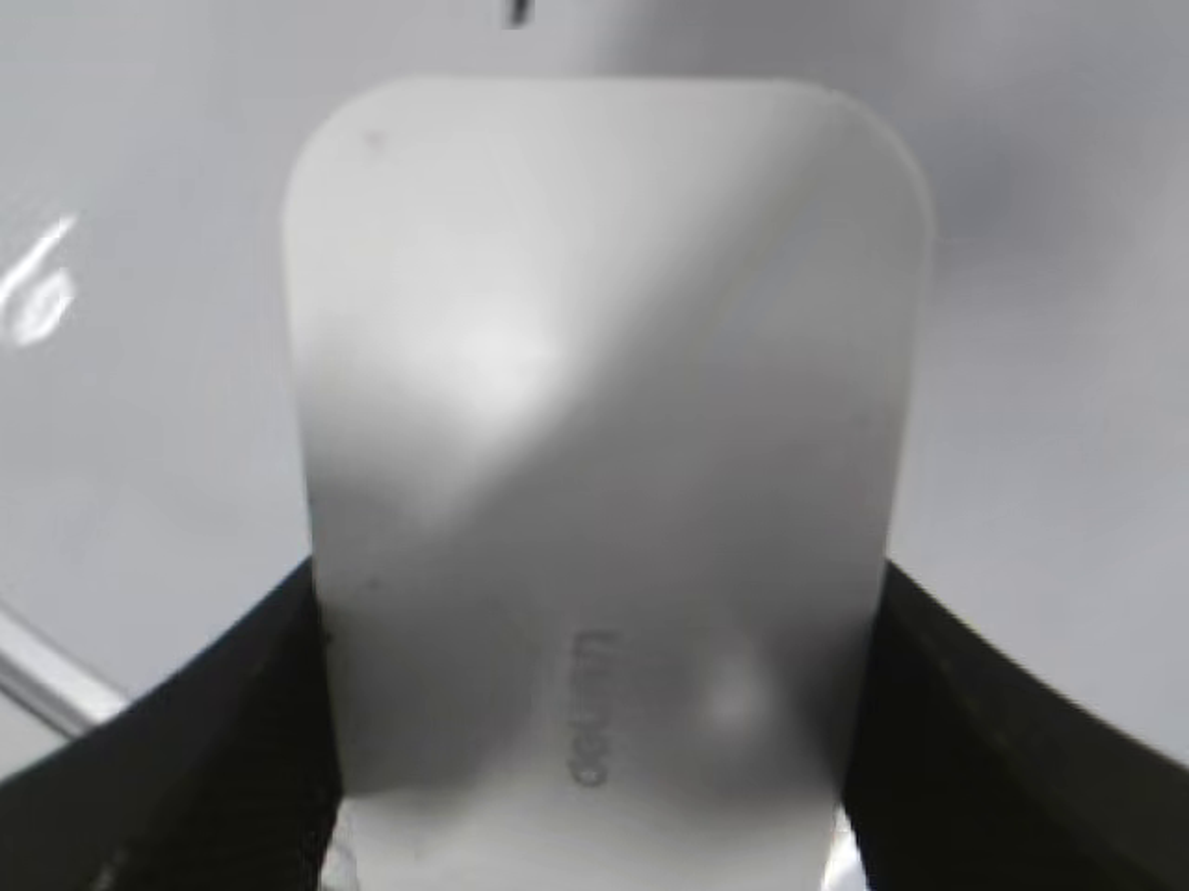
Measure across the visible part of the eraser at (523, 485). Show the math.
True size ≈ 6.1 cm
Edges: (307, 485), (894, 485)
Size in the image = 894 - 307 = 587 px
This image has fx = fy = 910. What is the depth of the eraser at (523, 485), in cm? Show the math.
Depth = focal length × true size / size in the image = 910 × 6.1 / 587 = 9.5 cm
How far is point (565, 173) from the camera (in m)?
0.085
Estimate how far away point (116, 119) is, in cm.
24.3
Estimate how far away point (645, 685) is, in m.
0.103
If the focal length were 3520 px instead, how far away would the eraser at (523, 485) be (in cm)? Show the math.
Depth = focal length × true size / size in the image = 3520 × 6.1 / 587 = 36.6 cm
